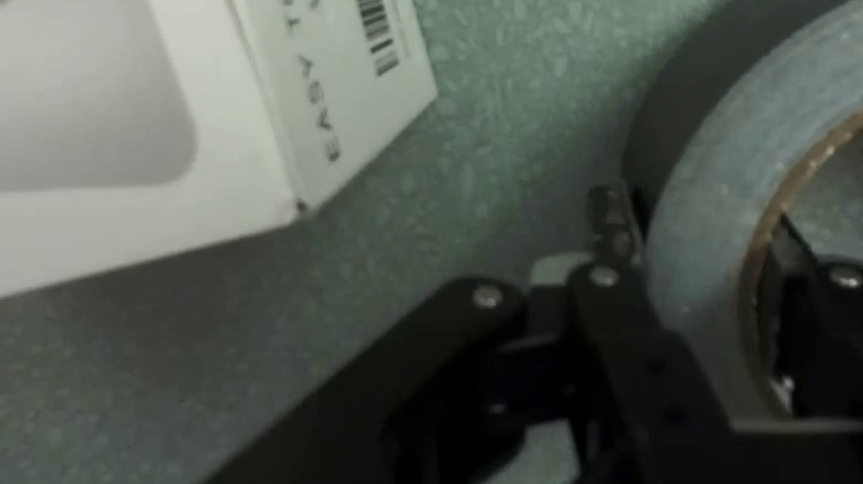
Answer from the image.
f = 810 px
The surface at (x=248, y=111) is 9.1 cm above the counter.
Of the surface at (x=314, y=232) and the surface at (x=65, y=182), the surface at (x=65, y=182) is higher.
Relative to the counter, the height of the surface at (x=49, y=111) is 9.2 cm.
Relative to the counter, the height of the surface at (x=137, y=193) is 9.2 cm.
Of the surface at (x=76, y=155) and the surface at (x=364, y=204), the surface at (x=364, y=204) is lower.
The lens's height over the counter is 19.7 cm.
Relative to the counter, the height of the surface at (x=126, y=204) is 9.2 cm.
